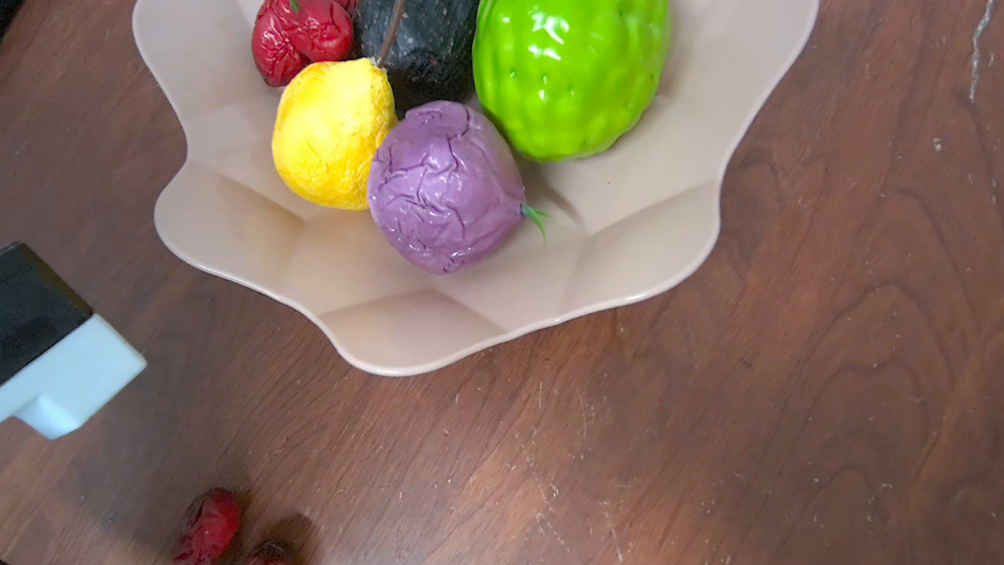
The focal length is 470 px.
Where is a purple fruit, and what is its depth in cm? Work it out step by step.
Position in the image: (446, 185)
Edge pixels: (382, 230), (505, 142)
Size in pixels = √((505 - 382)² + (230 - 142)²) = 151 px
Real size ≈ 5.4 cm
Depth = focal length × real size / size in pixels = 470 × 5.4 / 151 = 16.8 cm
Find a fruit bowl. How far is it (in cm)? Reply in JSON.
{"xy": [633, 202], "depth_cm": 18.5}
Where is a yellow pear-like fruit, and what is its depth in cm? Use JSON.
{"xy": [338, 117], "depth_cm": 17.8}
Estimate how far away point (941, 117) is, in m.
0.21
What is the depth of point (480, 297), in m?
0.18
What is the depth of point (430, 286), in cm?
19.8
